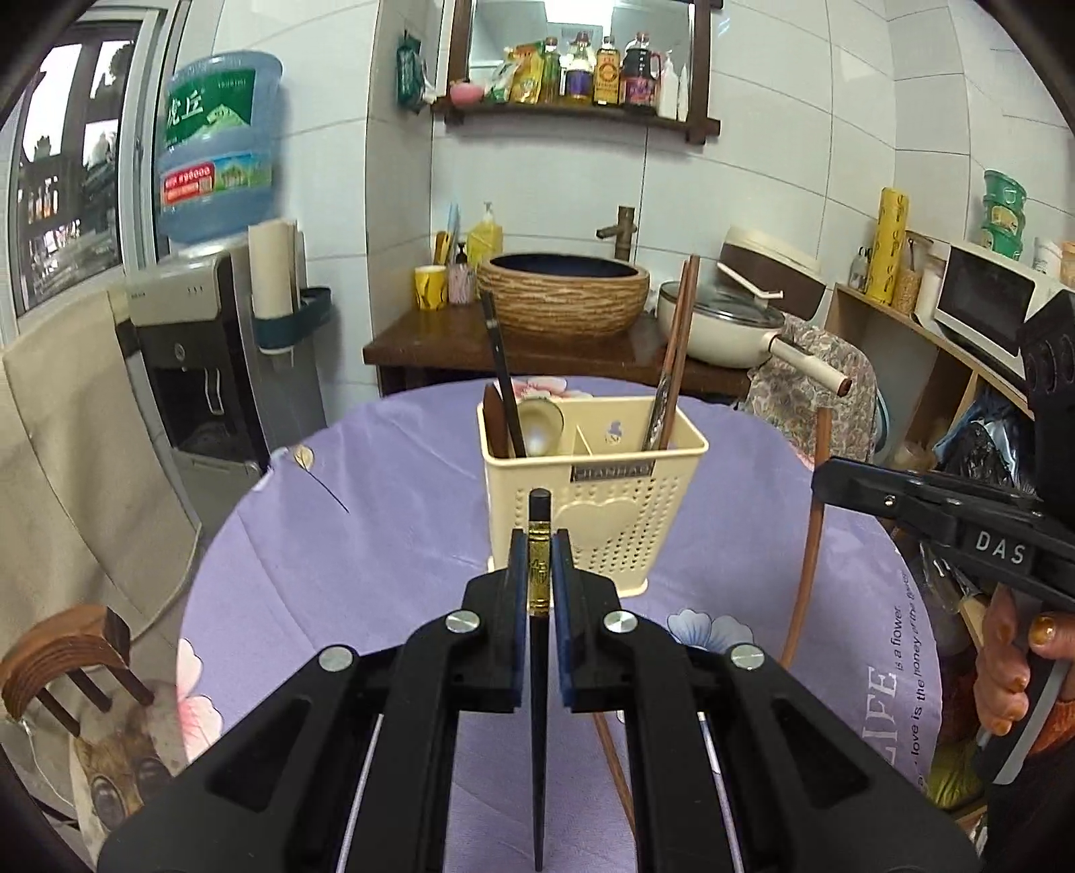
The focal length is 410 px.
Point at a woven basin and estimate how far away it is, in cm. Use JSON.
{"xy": [543, 292], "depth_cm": 72.6}
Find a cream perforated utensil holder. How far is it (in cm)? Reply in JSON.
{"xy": [617, 498], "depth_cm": 25.4}
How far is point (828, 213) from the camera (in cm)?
89.8
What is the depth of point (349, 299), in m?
0.78
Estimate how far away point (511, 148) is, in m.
0.92
